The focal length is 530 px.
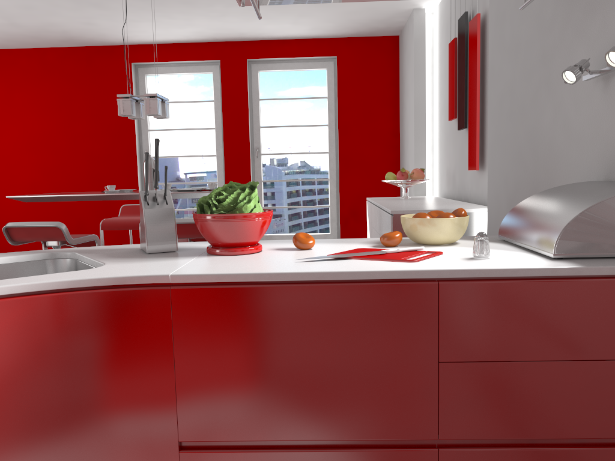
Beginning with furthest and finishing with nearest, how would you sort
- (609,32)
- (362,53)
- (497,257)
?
1. (362,53)
2. (609,32)
3. (497,257)

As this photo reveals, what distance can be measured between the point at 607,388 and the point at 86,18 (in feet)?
17.1

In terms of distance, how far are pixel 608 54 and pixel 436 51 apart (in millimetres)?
3869

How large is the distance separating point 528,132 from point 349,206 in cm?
389

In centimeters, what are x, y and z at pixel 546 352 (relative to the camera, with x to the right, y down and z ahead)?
(53, 27, 119)

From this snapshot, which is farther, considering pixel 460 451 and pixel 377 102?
pixel 377 102

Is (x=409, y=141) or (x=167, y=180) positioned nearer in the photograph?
(x=409, y=141)

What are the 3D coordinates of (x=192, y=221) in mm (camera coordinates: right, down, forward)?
(-684, -55, 3167)

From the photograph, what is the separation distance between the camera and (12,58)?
19.7 feet

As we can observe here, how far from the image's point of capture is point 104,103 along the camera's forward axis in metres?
6.03

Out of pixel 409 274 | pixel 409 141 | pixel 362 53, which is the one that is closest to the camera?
pixel 409 274

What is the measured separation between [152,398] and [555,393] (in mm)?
916

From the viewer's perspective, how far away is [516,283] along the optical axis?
118 cm

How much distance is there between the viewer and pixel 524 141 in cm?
225

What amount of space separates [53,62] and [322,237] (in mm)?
3641

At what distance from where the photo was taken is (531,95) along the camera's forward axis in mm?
2170

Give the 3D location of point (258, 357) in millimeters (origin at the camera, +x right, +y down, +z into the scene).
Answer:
(-111, 289, 1212)

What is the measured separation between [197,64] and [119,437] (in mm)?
5465

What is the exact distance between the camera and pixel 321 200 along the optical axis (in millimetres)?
6191

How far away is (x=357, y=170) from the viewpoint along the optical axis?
6.02 meters

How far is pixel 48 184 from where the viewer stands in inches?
242

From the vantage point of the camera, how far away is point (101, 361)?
1.20 m
